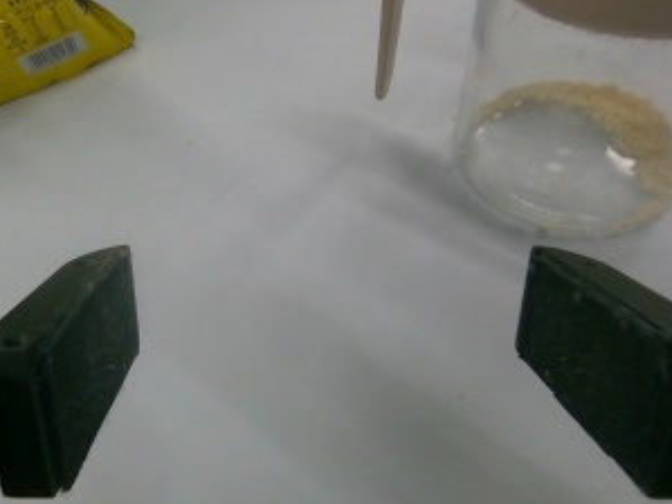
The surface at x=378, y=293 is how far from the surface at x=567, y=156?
about 0.07 m
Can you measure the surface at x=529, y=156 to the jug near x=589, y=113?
about 0.02 m
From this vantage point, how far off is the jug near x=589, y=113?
about 0.14 m
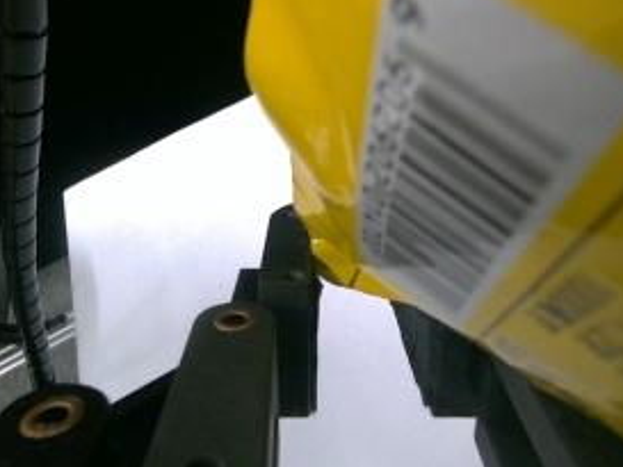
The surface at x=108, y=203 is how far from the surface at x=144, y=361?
about 0.16 m
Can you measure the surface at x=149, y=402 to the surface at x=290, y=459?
about 0.16 m
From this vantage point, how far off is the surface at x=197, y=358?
about 0.07 m
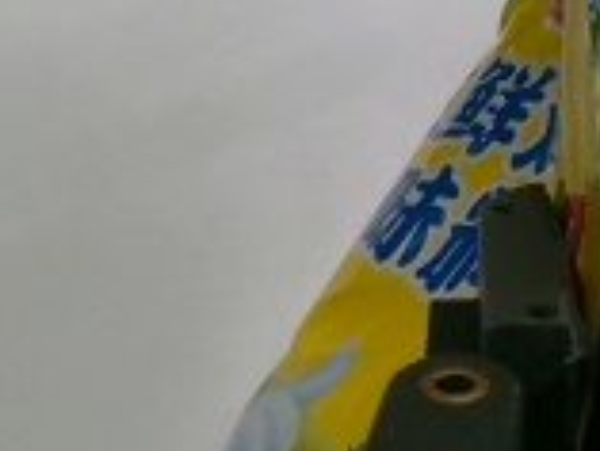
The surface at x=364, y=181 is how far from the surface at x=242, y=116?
about 0.04 m
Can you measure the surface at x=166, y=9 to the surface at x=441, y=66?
about 0.10 m
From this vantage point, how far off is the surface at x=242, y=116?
about 0.28 m
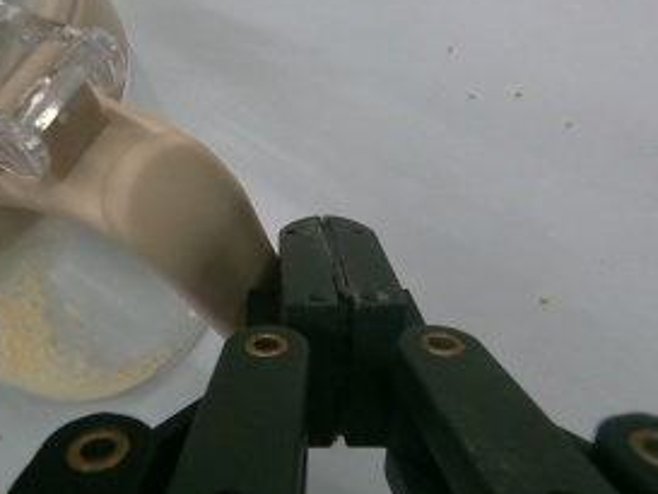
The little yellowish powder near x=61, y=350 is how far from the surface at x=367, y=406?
about 0.11 m
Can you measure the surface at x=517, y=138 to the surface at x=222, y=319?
about 0.13 m
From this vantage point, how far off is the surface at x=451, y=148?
about 0.17 m
